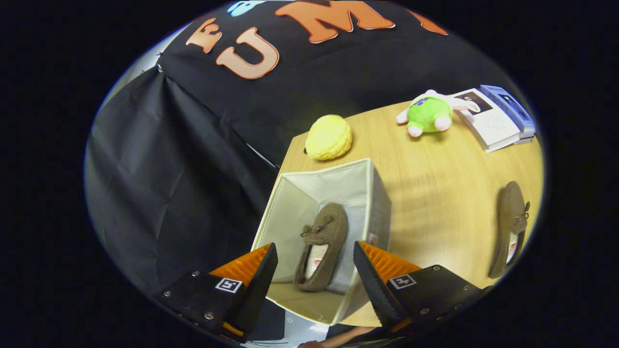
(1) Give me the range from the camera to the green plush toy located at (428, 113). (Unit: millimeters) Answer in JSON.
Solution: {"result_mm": 265}
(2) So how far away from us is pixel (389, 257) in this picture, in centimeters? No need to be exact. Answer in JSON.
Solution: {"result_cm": 10}
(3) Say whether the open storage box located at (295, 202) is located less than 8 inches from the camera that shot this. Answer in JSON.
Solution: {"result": false}
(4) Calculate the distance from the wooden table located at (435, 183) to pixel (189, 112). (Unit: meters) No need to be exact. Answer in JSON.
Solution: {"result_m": 1.13}
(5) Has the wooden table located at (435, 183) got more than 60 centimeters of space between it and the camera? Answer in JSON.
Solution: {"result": false}
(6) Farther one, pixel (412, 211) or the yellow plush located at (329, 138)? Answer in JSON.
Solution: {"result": "yellow plush located at (329, 138)"}
